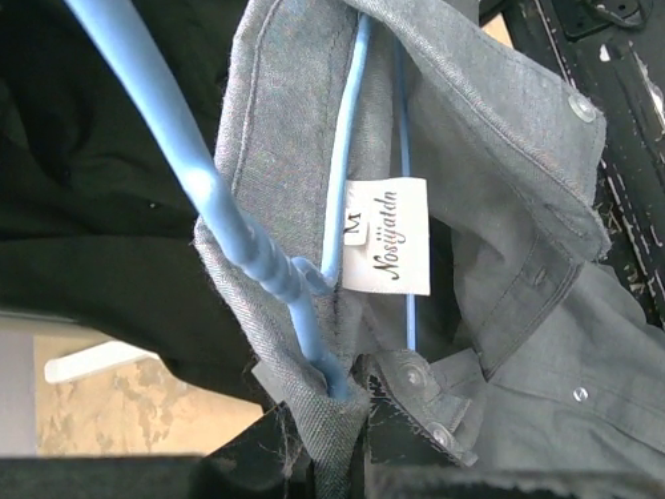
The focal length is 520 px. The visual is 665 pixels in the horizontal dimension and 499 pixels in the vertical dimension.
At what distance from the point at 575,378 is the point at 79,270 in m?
0.458

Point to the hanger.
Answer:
(217, 190)

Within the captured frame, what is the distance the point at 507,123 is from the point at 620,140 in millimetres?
391

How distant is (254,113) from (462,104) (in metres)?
0.062

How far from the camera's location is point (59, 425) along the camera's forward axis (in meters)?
0.671

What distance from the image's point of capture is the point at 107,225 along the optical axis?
54.5 cm

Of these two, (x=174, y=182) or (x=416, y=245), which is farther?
(x=174, y=182)

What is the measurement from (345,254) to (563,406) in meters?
0.376

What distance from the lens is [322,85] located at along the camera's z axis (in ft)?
0.450

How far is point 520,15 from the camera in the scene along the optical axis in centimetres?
54.7

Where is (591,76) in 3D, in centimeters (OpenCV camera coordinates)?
(25.3, -16.9, 49.4)

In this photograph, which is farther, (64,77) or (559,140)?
(64,77)

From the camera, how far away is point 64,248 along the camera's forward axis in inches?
19.21

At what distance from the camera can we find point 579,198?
153 millimetres

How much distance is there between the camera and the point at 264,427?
91 millimetres

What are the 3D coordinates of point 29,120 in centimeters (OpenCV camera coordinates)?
(-25.3, -10.8, 46.1)

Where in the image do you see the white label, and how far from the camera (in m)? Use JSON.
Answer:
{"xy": [386, 233], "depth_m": 0.133}

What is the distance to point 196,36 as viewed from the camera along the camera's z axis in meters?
0.477

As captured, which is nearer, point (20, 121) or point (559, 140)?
point (559, 140)
